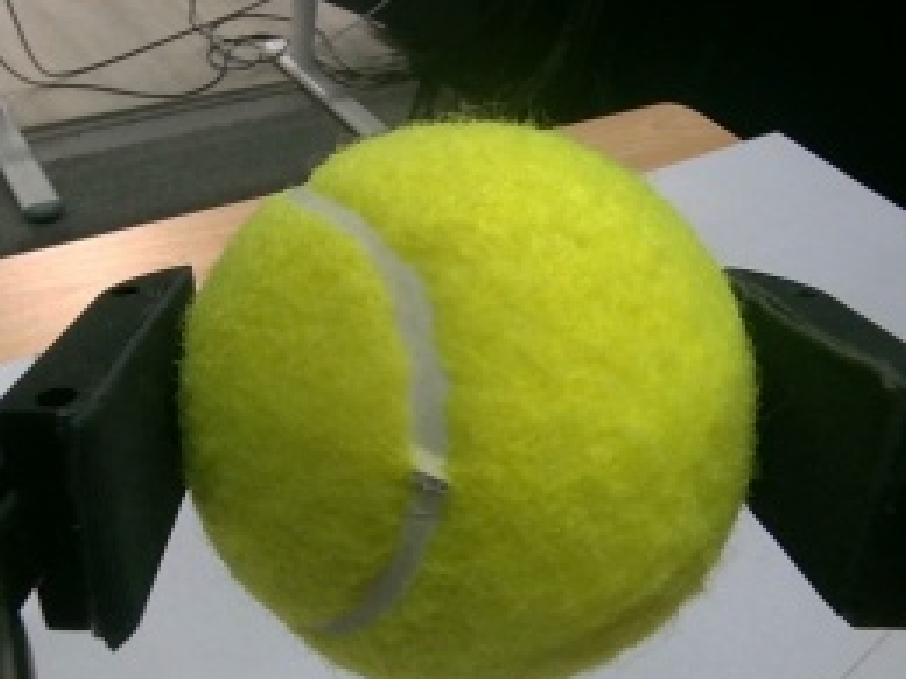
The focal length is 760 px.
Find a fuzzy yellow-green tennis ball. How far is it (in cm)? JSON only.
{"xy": [470, 376], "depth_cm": 7.3}
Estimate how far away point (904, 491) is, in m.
0.077
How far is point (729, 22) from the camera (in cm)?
134.3
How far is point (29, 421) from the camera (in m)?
0.073
